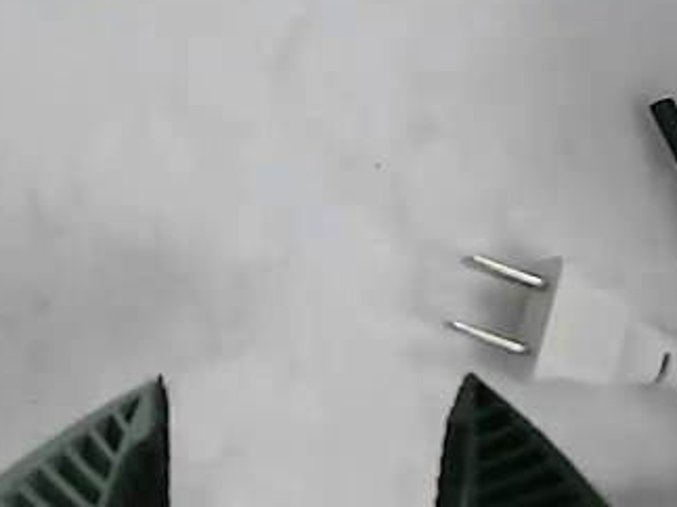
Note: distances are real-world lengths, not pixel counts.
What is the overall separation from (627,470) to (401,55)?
9.2 cm

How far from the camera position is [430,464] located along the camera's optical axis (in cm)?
18.7

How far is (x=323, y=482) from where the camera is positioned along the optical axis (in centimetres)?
18.5

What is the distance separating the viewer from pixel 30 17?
19.3cm

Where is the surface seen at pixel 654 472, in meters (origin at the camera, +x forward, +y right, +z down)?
(0.189, 0.059, 0.041)

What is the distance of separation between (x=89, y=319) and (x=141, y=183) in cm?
3.0

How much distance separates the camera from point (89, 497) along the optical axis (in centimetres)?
10.2

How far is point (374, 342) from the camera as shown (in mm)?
189

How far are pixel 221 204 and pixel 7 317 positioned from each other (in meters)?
0.049

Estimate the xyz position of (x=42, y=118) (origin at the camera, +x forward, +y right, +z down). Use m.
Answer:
(0.191, -0.061, -0.028)

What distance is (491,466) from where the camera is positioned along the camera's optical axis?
0.378 ft

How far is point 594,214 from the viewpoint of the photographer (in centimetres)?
19.5

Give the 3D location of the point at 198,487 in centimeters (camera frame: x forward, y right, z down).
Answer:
(18.4, -2.7, 4.6)

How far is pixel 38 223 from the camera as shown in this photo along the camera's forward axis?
18.8 cm

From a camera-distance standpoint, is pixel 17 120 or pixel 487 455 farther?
pixel 17 120

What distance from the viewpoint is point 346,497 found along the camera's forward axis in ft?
0.607

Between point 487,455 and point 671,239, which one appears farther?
point 671,239

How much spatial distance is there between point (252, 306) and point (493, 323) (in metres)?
0.047

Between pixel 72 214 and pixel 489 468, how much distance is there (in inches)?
4.25

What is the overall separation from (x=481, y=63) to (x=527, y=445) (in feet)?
0.332

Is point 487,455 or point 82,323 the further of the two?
point 82,323
